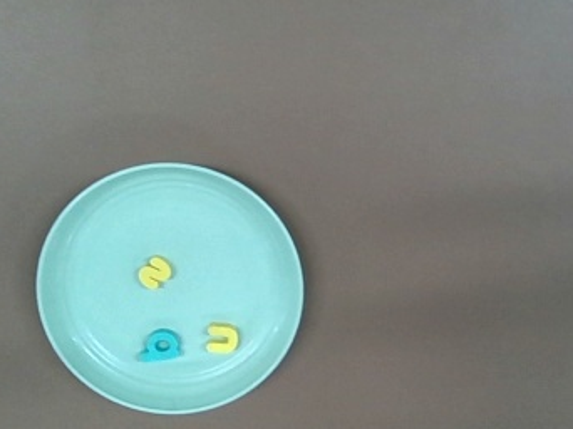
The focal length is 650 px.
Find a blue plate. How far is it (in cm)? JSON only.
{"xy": [170, 280], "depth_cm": 50.9}
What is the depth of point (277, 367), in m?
0.539
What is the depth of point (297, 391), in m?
0.546
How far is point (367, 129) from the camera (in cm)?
49.7
